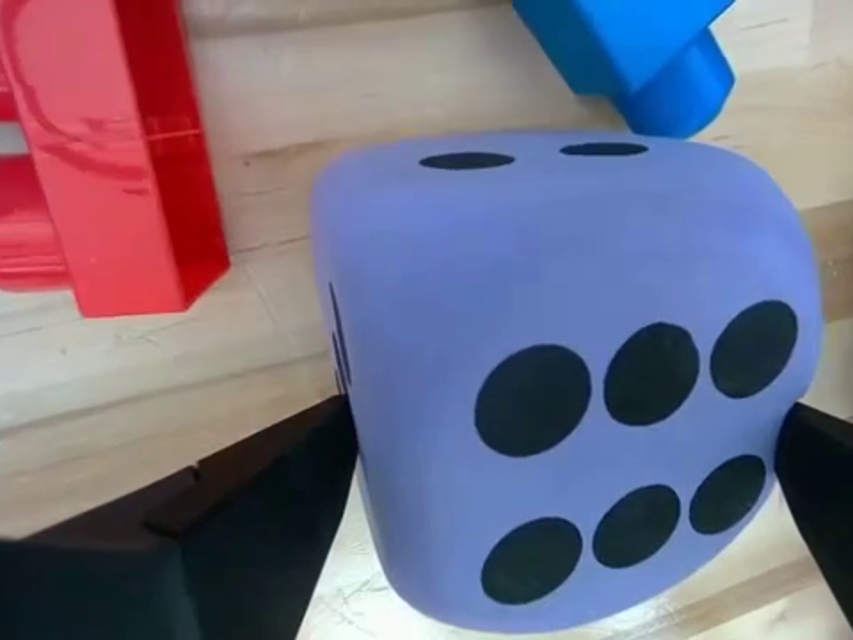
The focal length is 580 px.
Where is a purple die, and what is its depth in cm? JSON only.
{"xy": [564, 427], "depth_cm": 8.4}
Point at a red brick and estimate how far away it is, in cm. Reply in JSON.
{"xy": [96, 160], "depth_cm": 9.8}
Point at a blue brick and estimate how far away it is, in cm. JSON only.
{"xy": [628, 64], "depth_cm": 12.0}
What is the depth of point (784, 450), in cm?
10.1
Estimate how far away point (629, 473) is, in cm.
9.2
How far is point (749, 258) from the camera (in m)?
0.085
